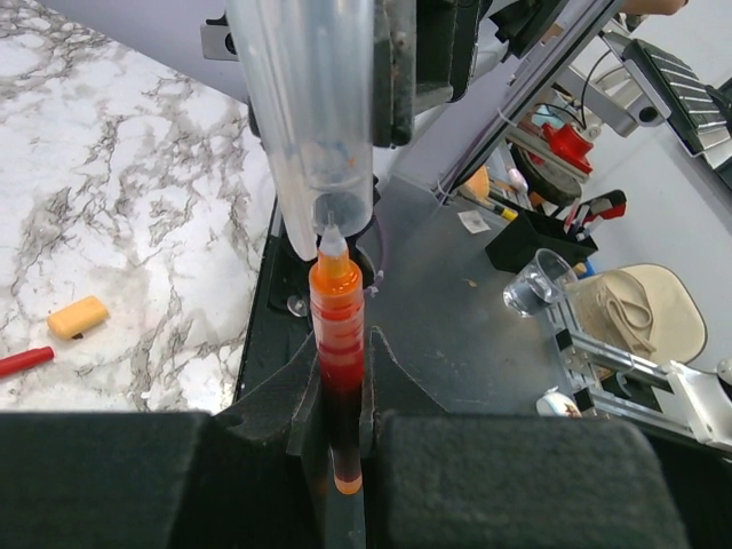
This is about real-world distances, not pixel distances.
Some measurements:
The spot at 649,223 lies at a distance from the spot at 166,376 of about 2.667 m.
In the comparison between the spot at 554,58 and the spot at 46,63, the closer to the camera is the spot at 46,63.
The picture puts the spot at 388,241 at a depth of 0.673 m.
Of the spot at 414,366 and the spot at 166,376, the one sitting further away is the spot at 414,366.
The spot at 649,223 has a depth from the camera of 2.412 m.
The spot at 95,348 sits 0.375 m from the camera.
